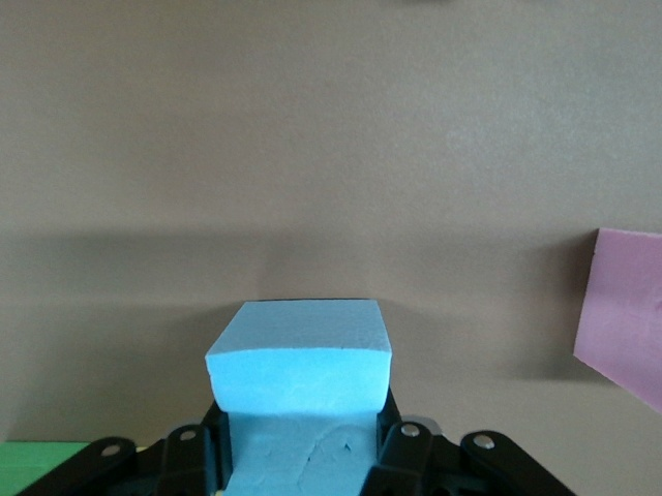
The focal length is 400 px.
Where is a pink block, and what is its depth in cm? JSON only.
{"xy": [619, 335], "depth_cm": 16.2}
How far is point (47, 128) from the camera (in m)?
0.177
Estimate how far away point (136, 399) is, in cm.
19.6
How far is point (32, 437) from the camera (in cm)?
20.1
